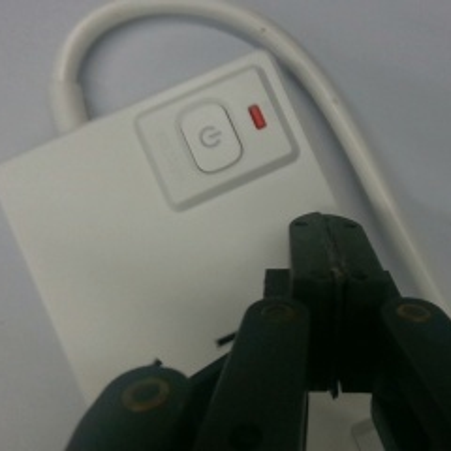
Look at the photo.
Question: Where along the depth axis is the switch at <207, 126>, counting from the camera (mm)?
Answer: Approximately 109 millimeters

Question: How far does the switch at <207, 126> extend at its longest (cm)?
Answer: Approximately 2 centimeters

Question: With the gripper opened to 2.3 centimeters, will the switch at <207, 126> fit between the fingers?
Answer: Yes

